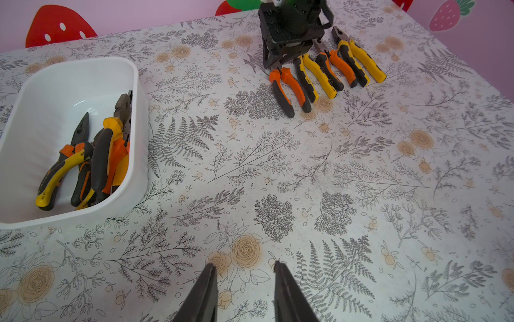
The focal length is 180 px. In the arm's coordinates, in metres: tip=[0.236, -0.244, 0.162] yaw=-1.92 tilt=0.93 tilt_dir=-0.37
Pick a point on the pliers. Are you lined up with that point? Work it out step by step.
Pliers: at (348, 49)
Going straight down, the gripper lands at: (248, 265)
Error right in the image: about 0.210 m
Error up in the image: about 0.378 m
Image right, in the arm's axes = (cos(yaw), sin(yaw)) = (cos(-1.92), sin(-1.92)) = (-0.342, -0.940)
Image up, in the arm's axes = (-sin(yaw), cos(yaw)) = (0.940, -0.342)
Move = error right * image right + error up * image up = 0.210 * (-0.342, -0.940) + 0.378 * (0.940, -0.342) = (0.283, -0.327) m
New position = tip + move = (0.236, -0.244) + (0.283, -0.327) = (0.519, -0.571) m
Length of the move = sqrt(0.283^2 + (-0.327)^2) = 0.432 m
Lined up (within 0.02 m)? 0.432 >= 0.02, so no
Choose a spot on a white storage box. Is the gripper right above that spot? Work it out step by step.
White storage box: at (75, 87)
Going straight down, the gripper lands at: (248, 265)
Error right in the image: about -0.285 m
Error up in the image: about 0.245 m
Image right, in the arm's axes = (cos(yaw), sin(yaw)) = (cos(-1.92), sin(-1.92)) = (-0.342, -0.940)
Image up, in the arm's axes = (-sin(yaw), cos(yaw)) = (0.940, -0.342)
Move = error right * image right + error up * image up = -0.285 * (-0.342, -0.940) + 0.245 * (0.940, -0.342) = (0.328, 0.184) m
New position = tip + move = (0.236, -0.244) + (0.328, 0.184) = (0.564, -0.060) m
Length of the move = sqrt(0.328^2 + 0.184^2) = 0.376 m
Lined up (within 0.02 m)? 0.376 >= 0.02, so no
